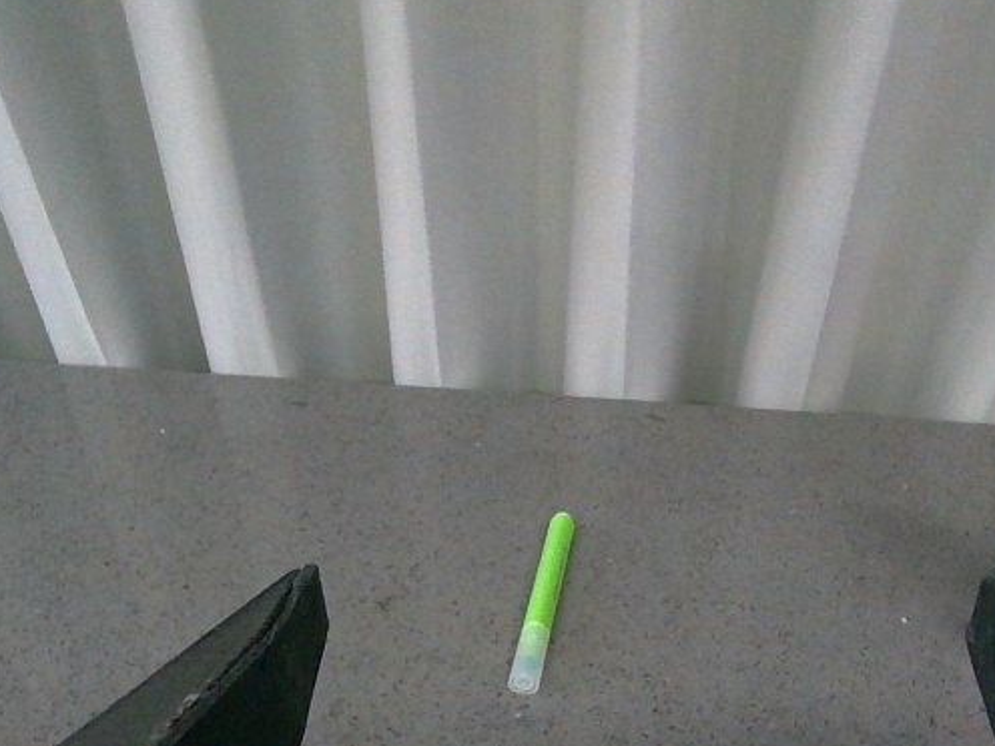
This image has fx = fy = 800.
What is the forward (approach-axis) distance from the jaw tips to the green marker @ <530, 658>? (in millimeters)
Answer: 222
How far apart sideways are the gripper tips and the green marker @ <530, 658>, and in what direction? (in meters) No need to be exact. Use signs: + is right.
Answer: -0.03
